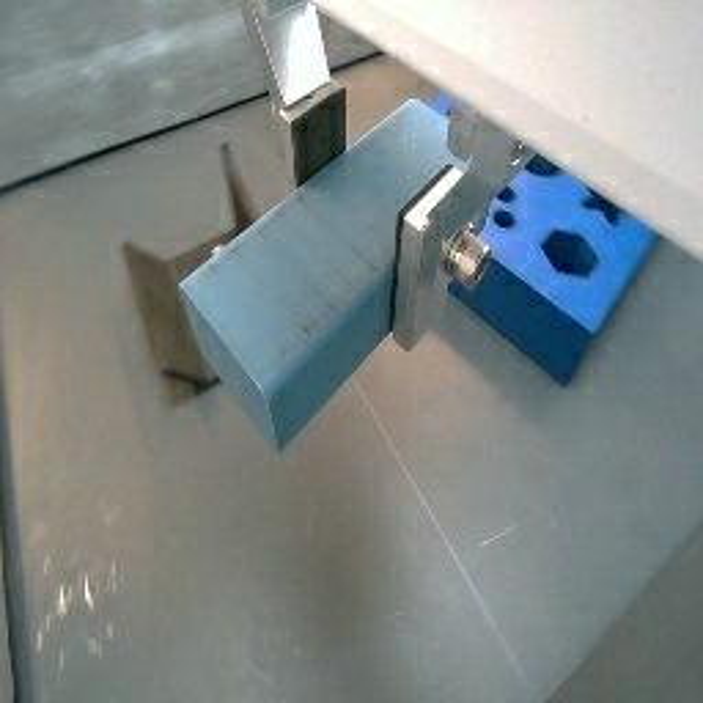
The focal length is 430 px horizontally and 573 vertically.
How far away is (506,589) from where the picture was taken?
265 millimetres

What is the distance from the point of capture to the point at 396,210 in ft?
0.420

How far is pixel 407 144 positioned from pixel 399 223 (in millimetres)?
45

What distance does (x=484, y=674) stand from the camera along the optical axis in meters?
0.243

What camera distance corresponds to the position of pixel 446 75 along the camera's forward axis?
0.228 feet

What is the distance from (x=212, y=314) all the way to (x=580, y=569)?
0.269 metres

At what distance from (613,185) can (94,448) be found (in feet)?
1.130

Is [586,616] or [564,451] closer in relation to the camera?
[586,616]

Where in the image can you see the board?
(564, 262)

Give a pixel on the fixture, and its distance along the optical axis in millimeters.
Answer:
[166,306], 352 millimeters

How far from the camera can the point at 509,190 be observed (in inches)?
14.88

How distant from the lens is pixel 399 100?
549 mm

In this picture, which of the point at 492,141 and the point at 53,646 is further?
the point at 53,646

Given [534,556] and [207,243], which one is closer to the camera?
[534,556]

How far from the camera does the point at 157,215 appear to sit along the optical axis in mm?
441

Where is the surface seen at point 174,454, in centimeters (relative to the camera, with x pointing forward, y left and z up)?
(31.1, 12.3, -5.6)

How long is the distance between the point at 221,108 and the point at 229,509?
399 mm

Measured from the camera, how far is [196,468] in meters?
0.305

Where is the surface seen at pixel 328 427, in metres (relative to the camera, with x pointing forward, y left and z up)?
(0.322, 0.011, -0.043)
